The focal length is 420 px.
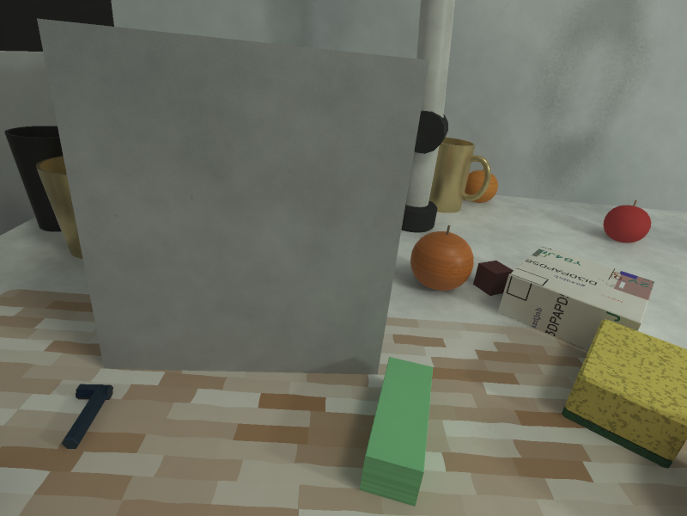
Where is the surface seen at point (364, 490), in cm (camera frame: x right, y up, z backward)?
(1.2, -13.0, -23.4)

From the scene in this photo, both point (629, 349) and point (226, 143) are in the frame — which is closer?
point (226, 143)

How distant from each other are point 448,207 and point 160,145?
53.9 centimetres

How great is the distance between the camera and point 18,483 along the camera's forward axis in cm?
22.0

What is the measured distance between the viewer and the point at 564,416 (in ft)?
0.985

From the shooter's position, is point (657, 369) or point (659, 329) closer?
point (657, 369)

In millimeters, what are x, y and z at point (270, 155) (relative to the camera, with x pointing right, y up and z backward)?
(-43, 60, -245)

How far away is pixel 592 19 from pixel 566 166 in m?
0.248

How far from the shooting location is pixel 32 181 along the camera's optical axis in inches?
18.30

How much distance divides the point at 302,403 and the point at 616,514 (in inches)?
7.65

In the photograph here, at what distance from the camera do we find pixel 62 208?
41.3 centimetres

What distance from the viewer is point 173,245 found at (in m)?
0.265

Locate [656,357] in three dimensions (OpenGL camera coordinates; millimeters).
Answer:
(233, -74, -313)

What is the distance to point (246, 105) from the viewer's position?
0.232 meters

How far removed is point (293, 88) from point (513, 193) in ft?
2.323

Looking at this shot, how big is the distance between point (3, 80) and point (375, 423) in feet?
2.166

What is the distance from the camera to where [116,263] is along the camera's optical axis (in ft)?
0.877

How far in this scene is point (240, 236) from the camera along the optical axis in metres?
0.266

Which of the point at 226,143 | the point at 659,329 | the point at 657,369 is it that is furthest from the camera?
the point at 659,329

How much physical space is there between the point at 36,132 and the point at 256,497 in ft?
1.627

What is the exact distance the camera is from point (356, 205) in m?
0.262

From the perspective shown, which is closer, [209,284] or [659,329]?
[209,284]

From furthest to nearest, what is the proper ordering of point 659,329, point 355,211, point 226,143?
point 659,329
point 355,211
point 226,143
